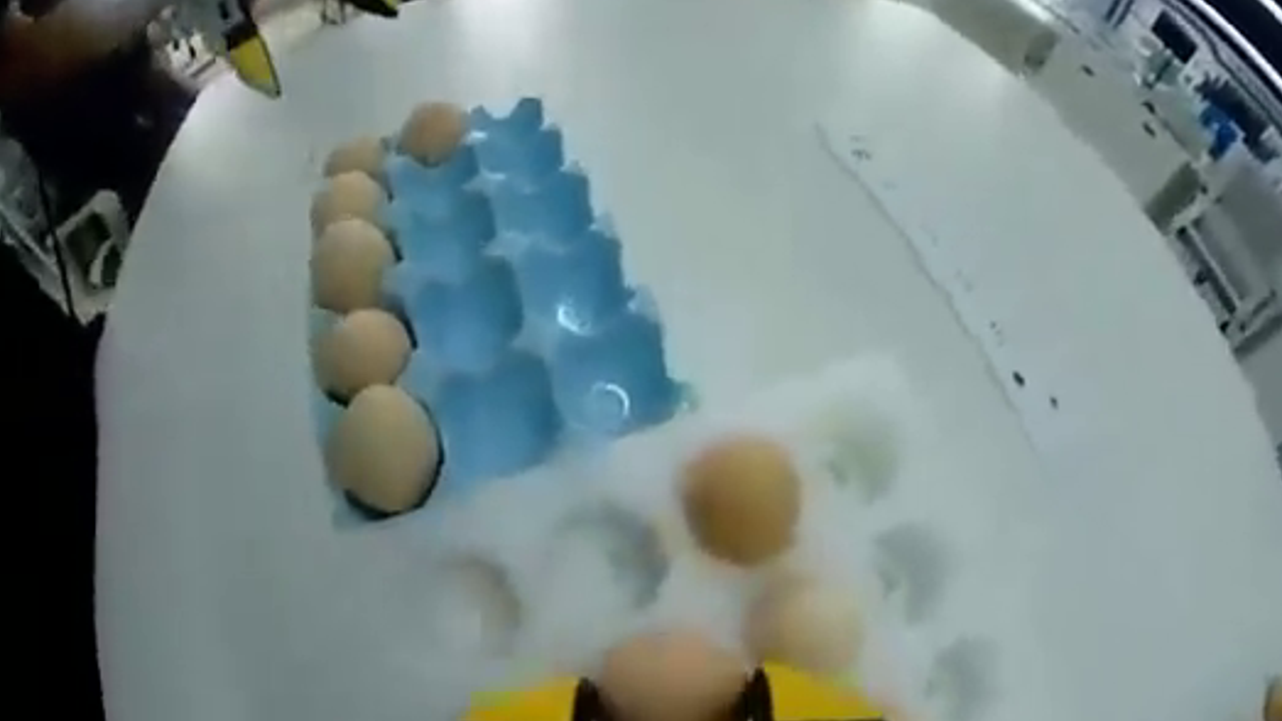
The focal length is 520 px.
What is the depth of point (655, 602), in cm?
16.0
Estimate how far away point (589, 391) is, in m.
0.191
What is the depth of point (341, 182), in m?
0.191
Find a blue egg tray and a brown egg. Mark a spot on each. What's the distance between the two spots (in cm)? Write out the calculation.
Blue egg tray: pixel (538, 361), depth ≈ 18.7 cm
Brown egg: pixel (741, 489), depth ≈ 16.3 cm
Offset across the image ≈ 8.5 cm
Depth offset = 18.7 − 16.3 = 2.4 cm
Total distance = √(offset across the image² + depth offset²) = √(8.5² + 2.4²) = 8.8 cm
